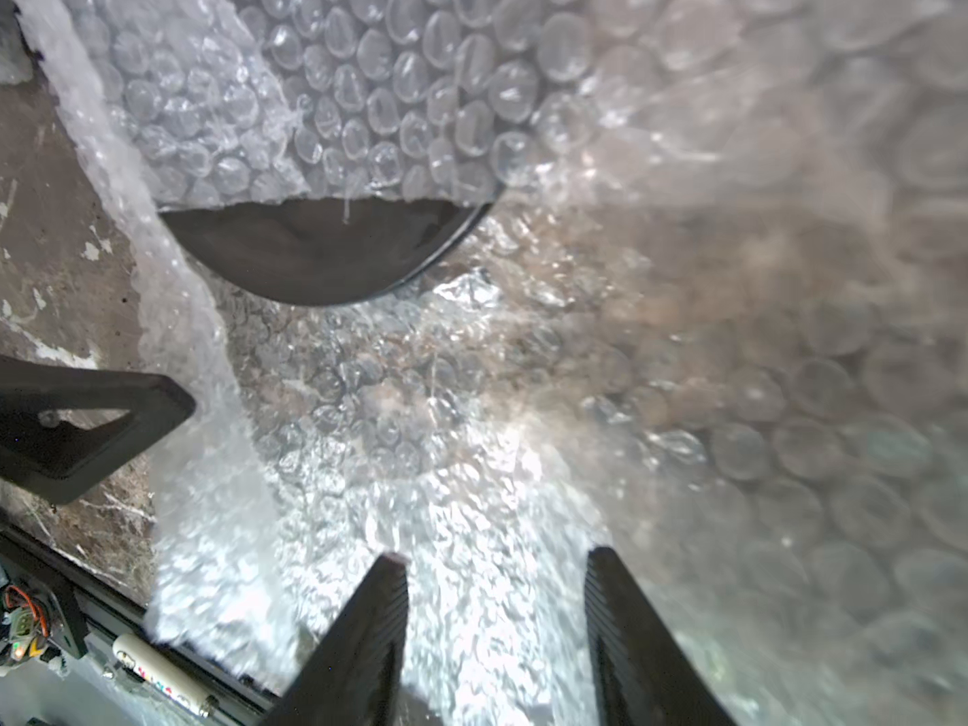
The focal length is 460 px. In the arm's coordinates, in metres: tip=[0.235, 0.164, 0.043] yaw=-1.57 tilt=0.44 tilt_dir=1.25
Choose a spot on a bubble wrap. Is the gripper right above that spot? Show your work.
Bubble wrap: pixel (771, 353)
Spot straight below the gripper: (550, 471)
Error right in the picture ≈ 0.045 m
Error up in the picture ≈ 0.042 m
Picture right, in the arm's axes = (cos(yaw), sin(yaw)) = (cos(-1.57), sin(-1.57)) = (0.001, -1.000)
Picture up, in the arm's axes = (-sin(yaw), cos(yaw)) = (1.000, 0.001)
Move = error right * picture right + error up * picture up = 0.045 * (0.001, -1.000) + 0.042 * (1.000, 0.001) = (0.042, -0.045) m
Goal = tip + move = (0.235, 0.164) + (0.042, -0.045) = (0.277, 0.119) m
Length of the move = sqrt(0.042^2 + (-0.045)^2) = 0.062 m
Lined up (within 0.02 m)? 0.062 >= 0.02, so no
